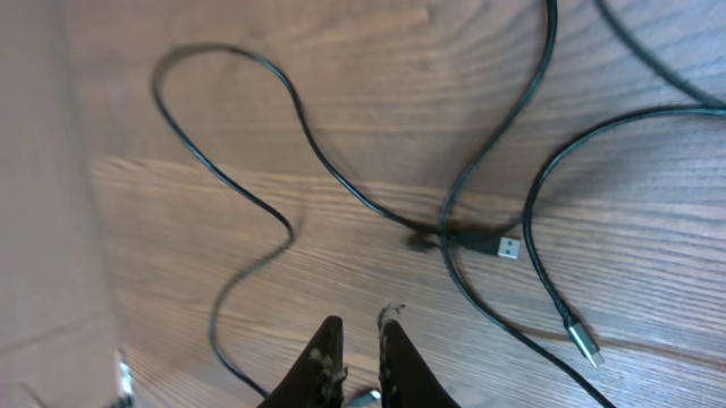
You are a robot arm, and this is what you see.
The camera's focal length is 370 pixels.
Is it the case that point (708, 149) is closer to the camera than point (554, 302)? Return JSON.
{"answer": true}
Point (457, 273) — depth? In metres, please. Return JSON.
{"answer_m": 0.273}
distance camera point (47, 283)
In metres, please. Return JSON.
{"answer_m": 0.471}
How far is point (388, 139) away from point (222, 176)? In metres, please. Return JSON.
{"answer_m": 0.187}
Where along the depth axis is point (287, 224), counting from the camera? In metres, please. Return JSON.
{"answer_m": 0.342}
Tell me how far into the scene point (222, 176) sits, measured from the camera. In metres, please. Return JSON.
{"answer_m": 0.371}
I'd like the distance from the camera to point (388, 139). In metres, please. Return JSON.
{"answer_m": 0.277}
